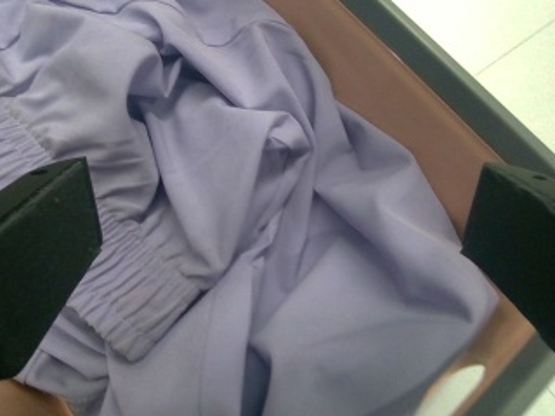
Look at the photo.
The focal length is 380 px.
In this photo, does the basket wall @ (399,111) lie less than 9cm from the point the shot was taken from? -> No
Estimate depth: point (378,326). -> Looks like 12.1cm.
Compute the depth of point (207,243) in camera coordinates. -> It's 14.5cm away.
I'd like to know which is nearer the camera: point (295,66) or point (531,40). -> The closer one is point (295,66).
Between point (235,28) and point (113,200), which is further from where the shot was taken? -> Point (235,28) is the farther one.
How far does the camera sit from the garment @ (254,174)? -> I'd say 14.7cm.
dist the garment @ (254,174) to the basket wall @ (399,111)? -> ~6.2cm
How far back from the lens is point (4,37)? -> Depth: 14.7cm.
